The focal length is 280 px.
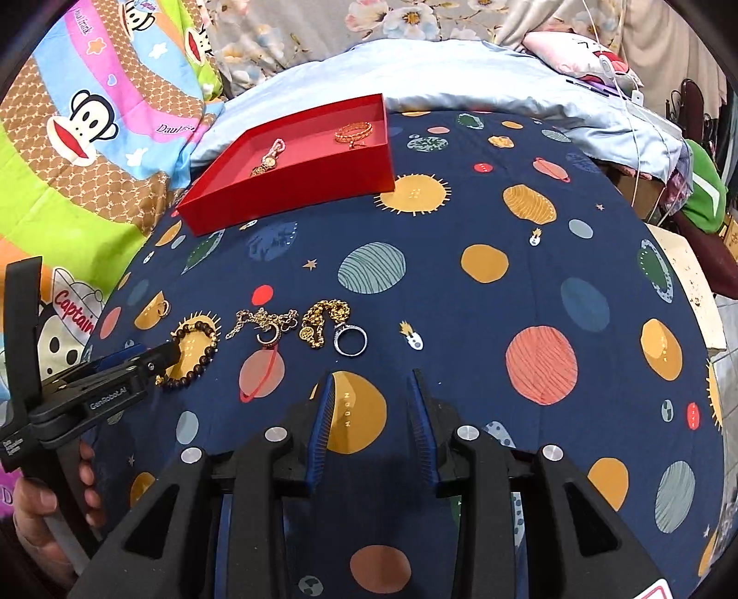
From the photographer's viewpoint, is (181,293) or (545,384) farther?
(181,293)

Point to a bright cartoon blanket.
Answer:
(69, 138)

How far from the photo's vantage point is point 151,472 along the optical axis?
14.0 cm

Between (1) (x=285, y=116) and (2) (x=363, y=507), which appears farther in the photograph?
(1) (x=285, y=116)

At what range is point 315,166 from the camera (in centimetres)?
22.9

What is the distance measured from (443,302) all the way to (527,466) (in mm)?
122

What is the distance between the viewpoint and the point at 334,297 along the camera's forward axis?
198 mm

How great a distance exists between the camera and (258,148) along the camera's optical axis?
0.417 metres

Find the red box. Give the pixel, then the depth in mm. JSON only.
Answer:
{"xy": [295, 175], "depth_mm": 236}

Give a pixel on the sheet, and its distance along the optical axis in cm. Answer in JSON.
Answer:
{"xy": [507, 286], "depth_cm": 17.4}

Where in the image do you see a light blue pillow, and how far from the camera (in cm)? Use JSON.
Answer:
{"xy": [438, 78], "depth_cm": 44.3}

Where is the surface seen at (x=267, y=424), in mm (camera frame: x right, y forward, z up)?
(-62, 154, -69)

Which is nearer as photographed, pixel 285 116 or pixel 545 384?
pixel 545 384

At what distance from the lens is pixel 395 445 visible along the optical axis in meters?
0.135

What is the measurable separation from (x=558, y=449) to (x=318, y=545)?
12.4 centimetres

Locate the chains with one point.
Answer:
(291, 322)

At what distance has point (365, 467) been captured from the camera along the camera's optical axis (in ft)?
0.428

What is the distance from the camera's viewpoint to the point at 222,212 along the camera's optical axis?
267 millimetres

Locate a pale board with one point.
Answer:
[692, 286]

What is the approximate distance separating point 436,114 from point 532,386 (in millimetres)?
429

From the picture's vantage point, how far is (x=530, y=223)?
0.202 metres

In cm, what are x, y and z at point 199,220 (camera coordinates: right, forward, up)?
(-19.6, 27.2, 10.2)

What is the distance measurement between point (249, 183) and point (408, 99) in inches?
12.49
